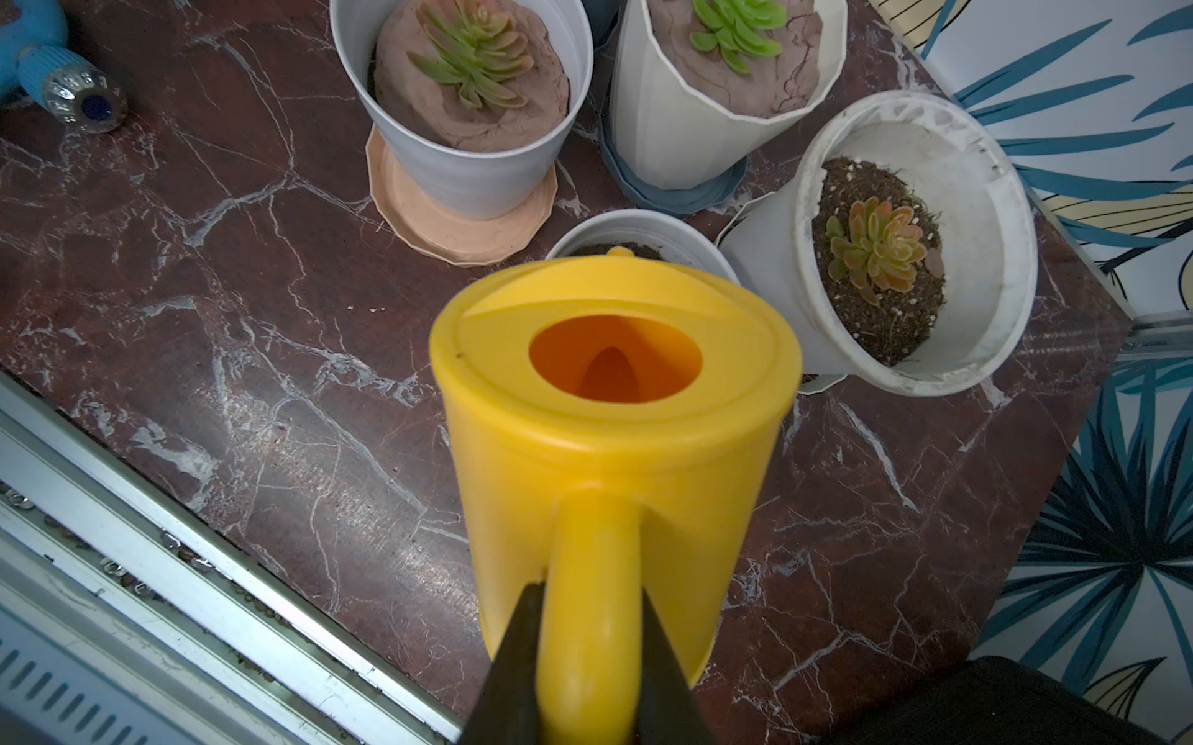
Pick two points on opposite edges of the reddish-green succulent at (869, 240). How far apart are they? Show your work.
Physical size ≈ 5.9 cm
Edge pixels: (853, 203), (892, 290)
Size in the image = sqrt((892 - 853)^2 + (290 - 203)^2) = 95 px
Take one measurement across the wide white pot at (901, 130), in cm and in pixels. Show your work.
Physical size ≈ 16.4 cm
Edge pixels: (815, 138), (988, 375)
Size in the image = sqrt((988 - 815)^2 + (375 - 138)^2) = 293 px
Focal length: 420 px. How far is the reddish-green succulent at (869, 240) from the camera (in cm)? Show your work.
Distance from the camera = focal length * physical size / size in the image = 420 * 5.9 / 95 = 26.1 cm
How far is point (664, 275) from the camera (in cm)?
12.3
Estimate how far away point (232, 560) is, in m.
0.282
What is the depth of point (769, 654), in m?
0.361
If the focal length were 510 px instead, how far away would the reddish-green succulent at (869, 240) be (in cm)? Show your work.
Distance from the camera = focal length * physical size / size in the image = 510 * 5.9 / 95 = 31.7 cm
